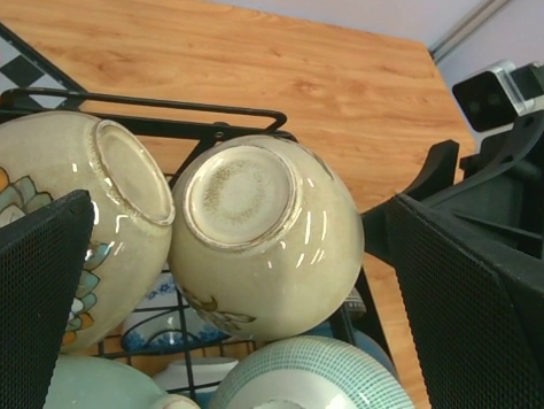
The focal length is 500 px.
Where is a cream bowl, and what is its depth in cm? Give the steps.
Position in the image: (265, 247)
Edges: (259, 339), (275, 138)
Span in the image = √((275 - 259)² + (339 - 138)²) = 202 px
True span ≈ 10.4 cm
Distance = focal length · true span / span in the image = 500 · 10.4 / 202 = 25.7 cm
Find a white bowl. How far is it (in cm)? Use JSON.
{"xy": [310, 371], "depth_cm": 22.0}
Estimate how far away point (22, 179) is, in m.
0.19
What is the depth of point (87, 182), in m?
0.20
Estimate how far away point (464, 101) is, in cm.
36.0
